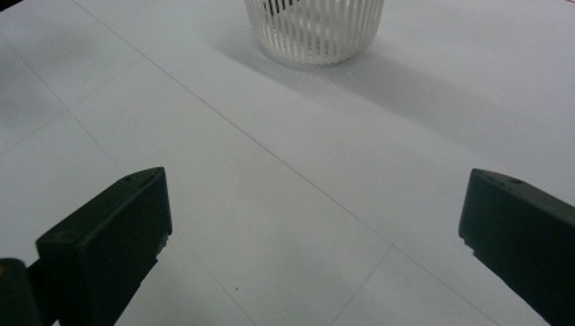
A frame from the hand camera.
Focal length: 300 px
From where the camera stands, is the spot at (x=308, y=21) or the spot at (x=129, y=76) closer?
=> the spot at (x=308, y=21)
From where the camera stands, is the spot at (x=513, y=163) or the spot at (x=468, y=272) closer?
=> the spot at (x=468, y=272)
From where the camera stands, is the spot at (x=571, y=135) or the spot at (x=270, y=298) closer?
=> the spot at (x=270, y=298)
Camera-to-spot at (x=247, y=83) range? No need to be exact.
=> 27 centimetres
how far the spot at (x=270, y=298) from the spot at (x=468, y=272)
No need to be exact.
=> 12 centimetres
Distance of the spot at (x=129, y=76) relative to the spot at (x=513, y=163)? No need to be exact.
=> 34 centimetres
